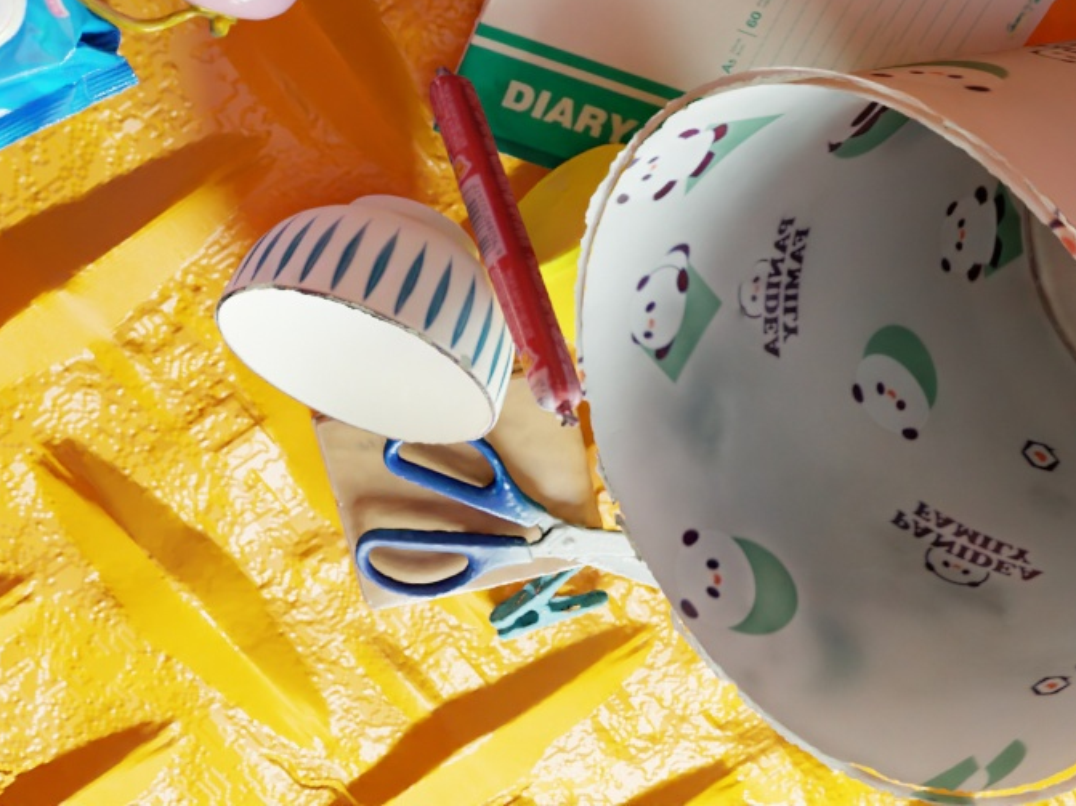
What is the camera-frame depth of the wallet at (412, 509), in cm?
65.0
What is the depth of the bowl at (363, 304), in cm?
57.8
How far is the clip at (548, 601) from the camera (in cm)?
67.9
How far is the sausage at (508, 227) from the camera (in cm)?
54.9
